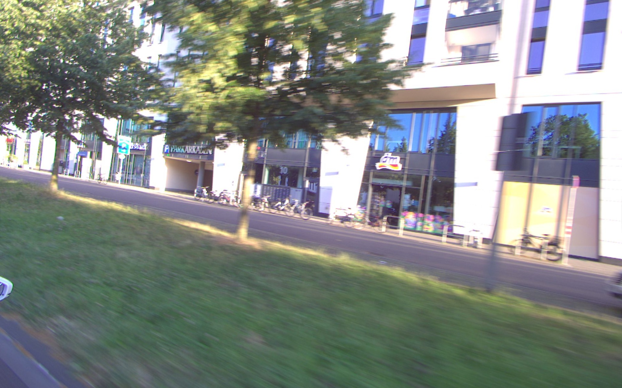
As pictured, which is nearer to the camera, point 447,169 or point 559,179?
point 559,179

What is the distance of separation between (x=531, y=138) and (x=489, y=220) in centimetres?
1250

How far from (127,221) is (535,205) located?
17190 mm

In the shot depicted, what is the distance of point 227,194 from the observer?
25743 mm

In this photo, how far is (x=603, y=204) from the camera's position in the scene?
14037 millimetres

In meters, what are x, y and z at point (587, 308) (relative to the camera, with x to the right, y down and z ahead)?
(5.18, 1.92, 6.02)

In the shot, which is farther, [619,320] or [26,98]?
[26,98]

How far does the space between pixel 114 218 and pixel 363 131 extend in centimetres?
708

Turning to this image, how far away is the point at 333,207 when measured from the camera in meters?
20.3

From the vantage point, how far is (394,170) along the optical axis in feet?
62.3

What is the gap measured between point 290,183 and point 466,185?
47.6 ft

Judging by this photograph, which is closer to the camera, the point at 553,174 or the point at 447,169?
the point at 553,174

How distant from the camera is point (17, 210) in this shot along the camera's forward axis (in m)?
9.06

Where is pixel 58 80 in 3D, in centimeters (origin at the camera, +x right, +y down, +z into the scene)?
(-916, -426, 1153)

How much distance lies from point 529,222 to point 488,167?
3.21m

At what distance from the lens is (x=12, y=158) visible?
48.2 meters

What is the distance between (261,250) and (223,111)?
2.94 meters

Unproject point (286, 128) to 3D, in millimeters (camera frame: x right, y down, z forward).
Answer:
(-527, -1457, 6498)

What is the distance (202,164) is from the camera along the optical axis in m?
30.2

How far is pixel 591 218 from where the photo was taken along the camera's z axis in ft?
47.1

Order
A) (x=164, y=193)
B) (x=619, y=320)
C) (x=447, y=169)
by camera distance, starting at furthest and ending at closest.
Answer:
(x=164, y=193)
(x=447, y=169)
(x=619, y=320)

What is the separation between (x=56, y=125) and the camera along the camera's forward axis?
12.7 meters

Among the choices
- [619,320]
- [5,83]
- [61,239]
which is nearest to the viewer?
[619,320]
